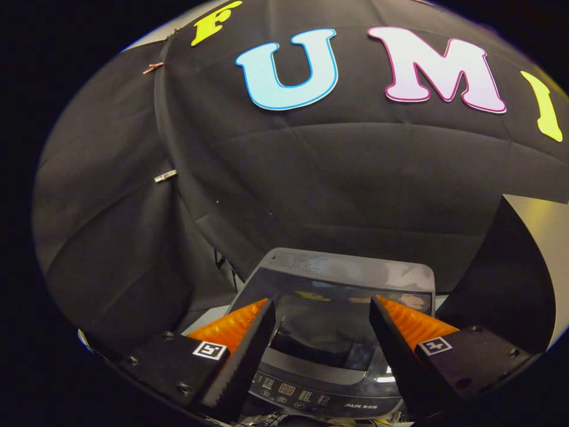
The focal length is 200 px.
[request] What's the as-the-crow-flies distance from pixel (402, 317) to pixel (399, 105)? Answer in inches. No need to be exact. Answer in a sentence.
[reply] Measured in 3D, the distance from pixel (402, 317) to pixel (399, 105) is 20 inches.
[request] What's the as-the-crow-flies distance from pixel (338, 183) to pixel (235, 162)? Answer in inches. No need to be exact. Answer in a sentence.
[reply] Measured in 3D, the distance from pixel (338, 183) to pixel (235, 162) is 15 inches.
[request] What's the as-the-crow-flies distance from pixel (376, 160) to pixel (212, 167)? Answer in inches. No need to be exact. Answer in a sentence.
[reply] Measured in 3D, the distance from pixel (376, 160) to pixel (212, 167) is 24 inches.
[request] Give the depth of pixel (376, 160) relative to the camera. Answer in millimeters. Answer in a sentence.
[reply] Seen from the camera, pixel (376, 160) lies at a depth of 470 millimeters.
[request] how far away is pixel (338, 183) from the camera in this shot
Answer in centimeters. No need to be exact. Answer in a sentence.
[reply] Looking through the camera, pixel (338, 183) is about 56 centimeters away.
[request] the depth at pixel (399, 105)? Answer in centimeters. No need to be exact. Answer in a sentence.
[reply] The camera sees pixel (399, 105) at a depth of 36 centimeters.
